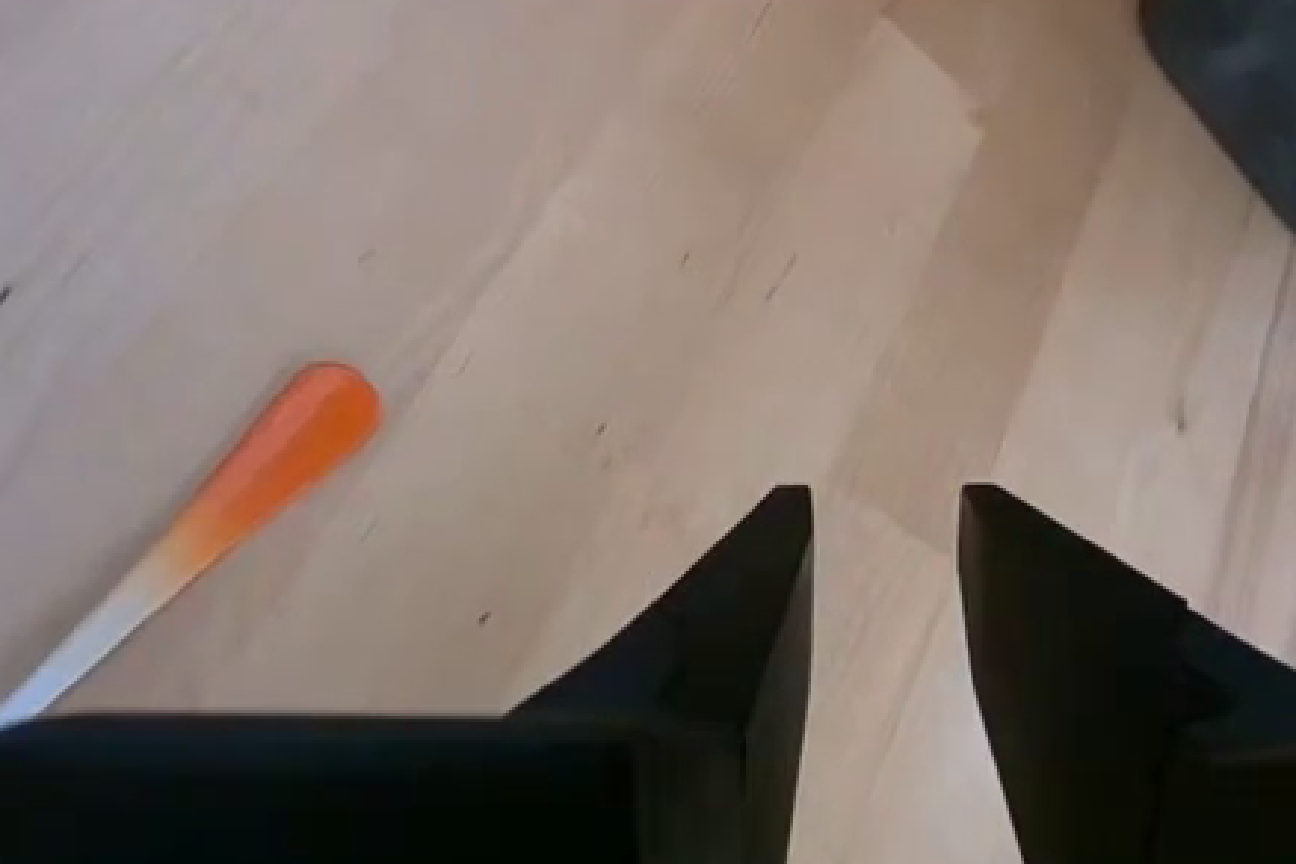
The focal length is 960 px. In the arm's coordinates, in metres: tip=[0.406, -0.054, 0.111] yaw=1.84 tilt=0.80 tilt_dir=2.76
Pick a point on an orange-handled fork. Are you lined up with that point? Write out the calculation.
Orange-handled fork: pixel (217, 516)
Spot straight below the gripper: (557, 561)
Offset right in the image: about -0.065 m
Offset up in the image: about 0.006 m
Image right, in the arm's axes = (cos(yaw), sin(yaw)) = (cos(1.84), sin(1.84)) = (-0.266, 0.964)
Image up, in the arm's axes = (-sin(yaw), cos(yaw)) = (-0.964, -0.266)
Move = offset right * image right + offset up * image up = -0.065 * (-0.266, 0.964) + 0.006 * (-0.964, -0.266) = (0.012, -0.064) m
Target = tip + move = (0.406, -0.054) + (0.012, -0.064) = (0.418, -0.118) m
Distance to move = sqrt(0.012^2 + (-0.064)^2) = 0.065 m
Lined up (within 0.02 m)? 0.065 >= 0.02, so no
